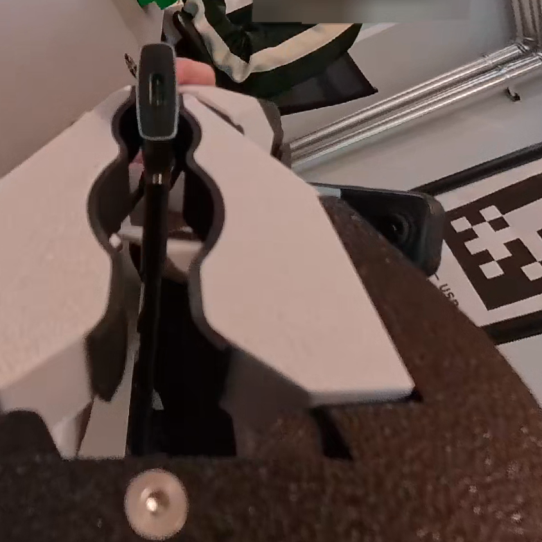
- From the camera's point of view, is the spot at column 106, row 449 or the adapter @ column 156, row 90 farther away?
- I think the spot at column 106, row 449.
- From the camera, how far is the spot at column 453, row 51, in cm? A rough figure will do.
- Close to 413 cm.
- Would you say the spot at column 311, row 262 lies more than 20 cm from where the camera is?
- Nope
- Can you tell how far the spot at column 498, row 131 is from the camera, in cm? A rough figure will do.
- It's roughly 380 cm from the lens.
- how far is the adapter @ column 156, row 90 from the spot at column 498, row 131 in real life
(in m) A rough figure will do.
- They're about 4.12 m apart.
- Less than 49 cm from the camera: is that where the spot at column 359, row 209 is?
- Yep
